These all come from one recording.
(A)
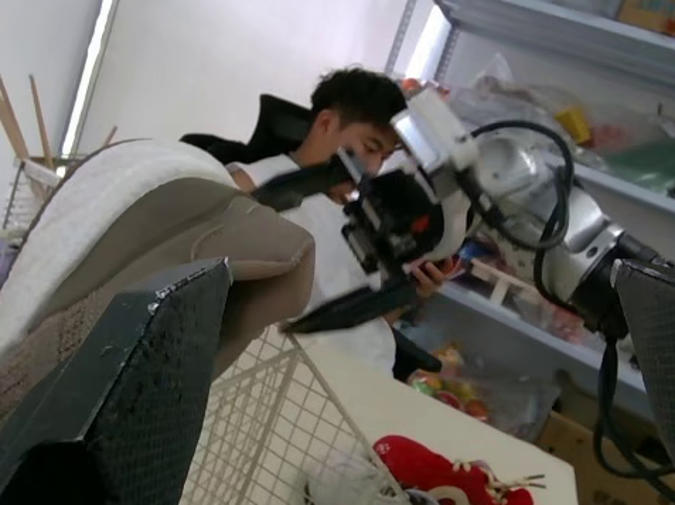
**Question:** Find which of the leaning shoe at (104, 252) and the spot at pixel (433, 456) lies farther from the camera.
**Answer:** The spot at pixel (433, 456)

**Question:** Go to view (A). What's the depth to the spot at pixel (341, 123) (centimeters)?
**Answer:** 107.3 cm

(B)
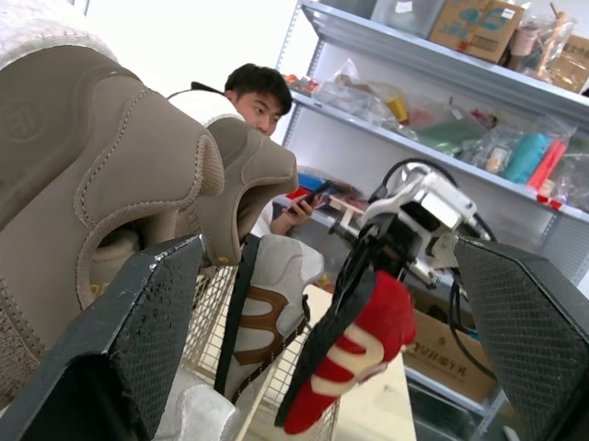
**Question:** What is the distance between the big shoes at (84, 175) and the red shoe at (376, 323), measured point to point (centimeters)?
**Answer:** 21.1 cm

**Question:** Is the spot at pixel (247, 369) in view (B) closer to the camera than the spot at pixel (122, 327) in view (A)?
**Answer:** No

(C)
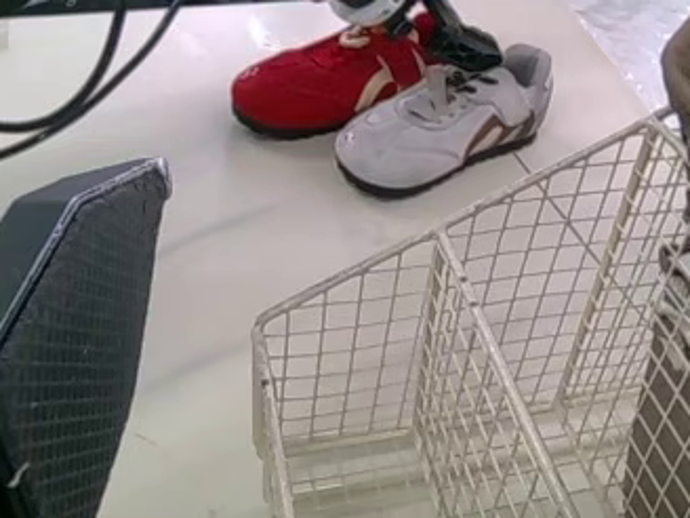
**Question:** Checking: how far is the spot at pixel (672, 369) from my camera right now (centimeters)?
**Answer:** 30.1 cm

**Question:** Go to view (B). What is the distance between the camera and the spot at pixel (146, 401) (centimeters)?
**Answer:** 6.8 cm

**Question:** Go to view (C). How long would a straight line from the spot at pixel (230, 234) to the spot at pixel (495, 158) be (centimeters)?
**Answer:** 19.4 cm

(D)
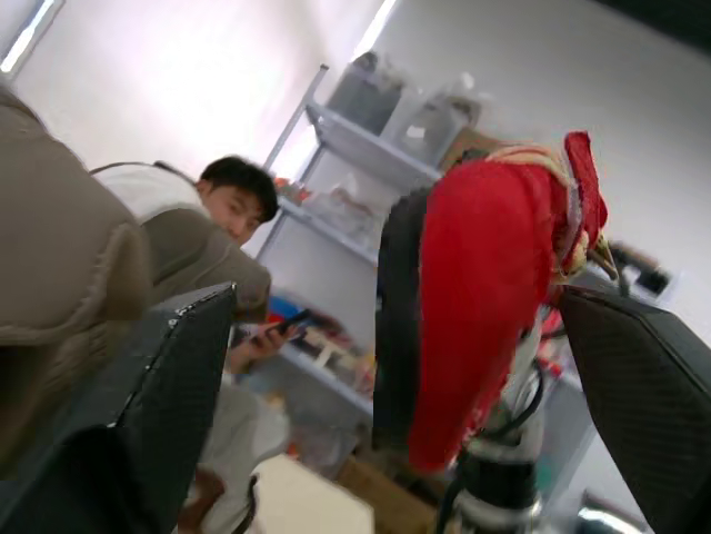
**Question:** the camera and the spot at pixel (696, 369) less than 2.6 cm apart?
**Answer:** No

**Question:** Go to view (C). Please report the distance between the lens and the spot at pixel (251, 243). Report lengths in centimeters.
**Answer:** 48.7 cm

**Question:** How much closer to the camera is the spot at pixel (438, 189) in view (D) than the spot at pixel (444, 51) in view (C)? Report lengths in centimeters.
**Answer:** 41.6 cm

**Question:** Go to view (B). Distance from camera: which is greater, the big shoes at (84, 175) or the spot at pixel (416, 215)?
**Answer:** The spot at pixel (416, 215)

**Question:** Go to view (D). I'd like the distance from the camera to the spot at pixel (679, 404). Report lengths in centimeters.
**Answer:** 6.5 cm

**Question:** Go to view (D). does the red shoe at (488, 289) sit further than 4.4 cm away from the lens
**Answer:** Yes

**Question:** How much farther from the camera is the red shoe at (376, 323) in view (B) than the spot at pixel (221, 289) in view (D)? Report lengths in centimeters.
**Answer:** 16.0 cm

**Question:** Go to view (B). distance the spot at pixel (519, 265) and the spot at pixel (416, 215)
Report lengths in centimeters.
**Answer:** 23.7 cm

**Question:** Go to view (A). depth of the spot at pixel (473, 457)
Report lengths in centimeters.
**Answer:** 66.8 cm

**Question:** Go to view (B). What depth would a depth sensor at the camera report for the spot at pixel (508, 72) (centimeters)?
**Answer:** 128.8 cm

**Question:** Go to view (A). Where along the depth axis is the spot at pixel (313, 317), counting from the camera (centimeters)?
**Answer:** 29.1 cm

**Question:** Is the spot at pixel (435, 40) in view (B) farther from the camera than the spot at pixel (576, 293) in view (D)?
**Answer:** Yes

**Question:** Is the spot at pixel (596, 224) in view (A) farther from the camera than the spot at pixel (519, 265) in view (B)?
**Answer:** Yes

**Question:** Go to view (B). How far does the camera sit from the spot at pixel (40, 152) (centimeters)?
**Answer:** 10.7 cm

